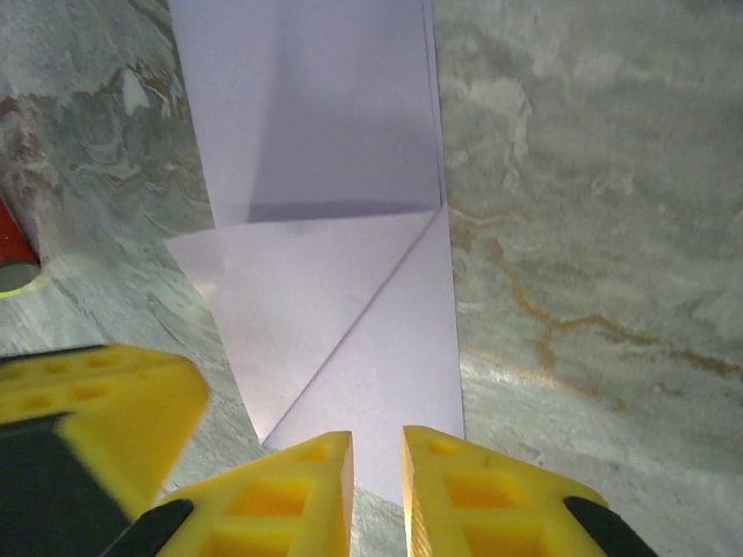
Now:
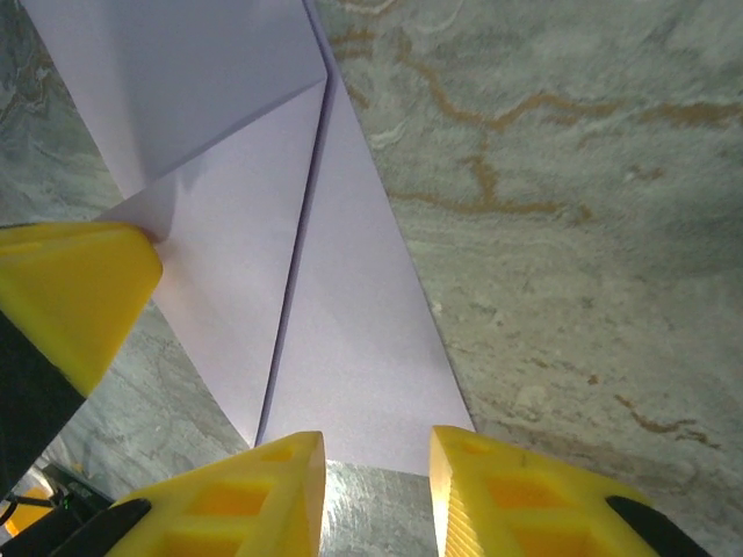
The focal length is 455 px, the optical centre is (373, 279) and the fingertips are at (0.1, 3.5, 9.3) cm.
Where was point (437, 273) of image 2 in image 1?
[494, 413]
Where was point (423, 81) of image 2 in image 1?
[507, 279]
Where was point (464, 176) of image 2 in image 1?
[529, 352]
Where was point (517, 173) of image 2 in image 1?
[571, 362]
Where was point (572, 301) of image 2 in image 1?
[603, 461]
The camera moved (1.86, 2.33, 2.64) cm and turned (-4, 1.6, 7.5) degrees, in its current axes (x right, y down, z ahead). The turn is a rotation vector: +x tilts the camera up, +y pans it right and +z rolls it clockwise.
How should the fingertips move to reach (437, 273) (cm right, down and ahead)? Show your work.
Match in image 1: (494, 413)
Lens distortion: small
Corrected for the turn = (494, 413) rotated by (4, -1.6, -7.5) degrees = (493, 363)
Disparity in y = 363 - 273 = 90 px
Pixels from centre = 363 - 279 = 84 px
Depth = (focal length × move down - pixels from centre × move ahead) / disparity = (455 × 2.33 - 84 × 2.64) / 90 = (1060.15 - 221.76) / 90 = 838.39 / 90 = 9.3 cm
Right of the camera = (x - centre x) × depth / focal length = (437 - 373) × 9.3 / 455 = 1.3 cm
Down from the camera = (y - centre y) × depth / focal length = (273 - 279) × 9.3 / 455 = -0.1 cm
Offset = (right, down, depth) - fingertips = (1.3, -0.1, 9.3) - (0.1, 3.5, 9.3) = (1.2, -3.6, 0.0) cm
Would the fingertips close on that exact spot? no
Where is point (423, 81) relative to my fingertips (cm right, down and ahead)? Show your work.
Match in image 1: (507, 279)
Lens distortion: small
Corrected for the turn = (507, 279) rotated by (4, -1.6, -7.5) degrees = (491, 231)
Disparity in y = 231 - 81 = 150 px
Pixels from centre = 231 - 279 = -48 px
Depth = (focal length × move down - pixels from centre × move ahead) / disparity = (455 × 2.33 - (-48) × 2.64) / 150 = (1060.15 - (-126.72)) / 150 = 1186.87 / 150 = 7.9 cm
Right of the camera = (x - centre x) × depth / focal length = (423 - 373) × 7.9 / 455 = 0.9 cm
Down from the camera = (y - centre y) × depth / focal length = (81 - 279) × 7.9 / 455 = -3.4 cm
Offset = (right, down, depth) - fingertips = (0.9, -3.4, 7.9) - (0.1, 3.5, 9.3) = (0.8, -6.9, -1.4) cm
Would the fingertips close on that exact spot? no
